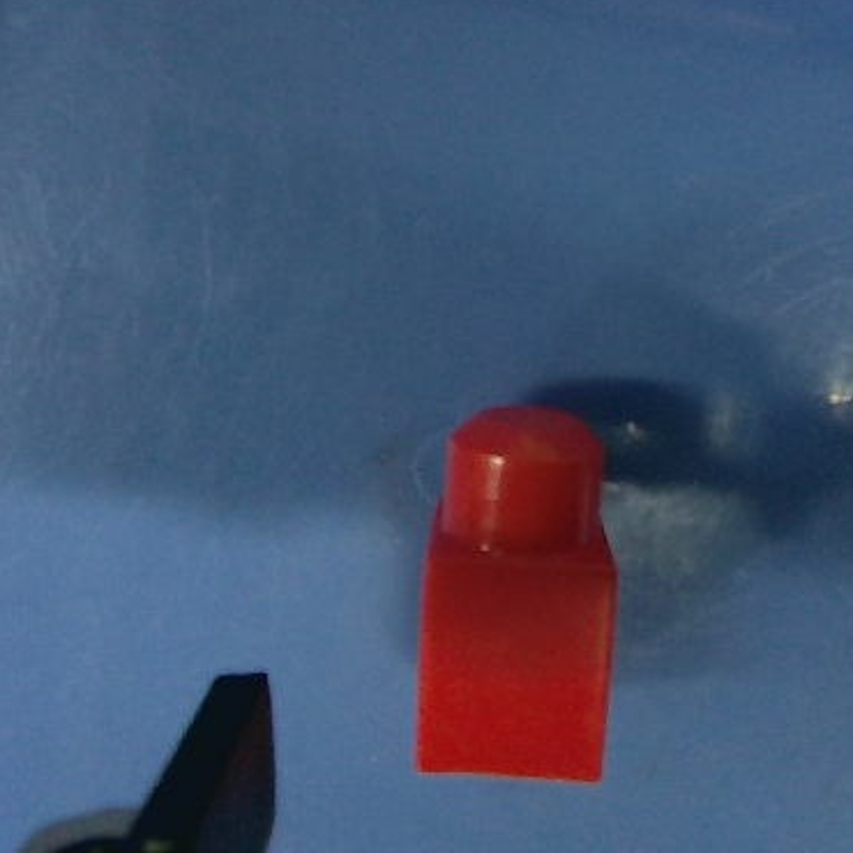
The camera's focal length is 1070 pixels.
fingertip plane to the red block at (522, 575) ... 0.8 cm
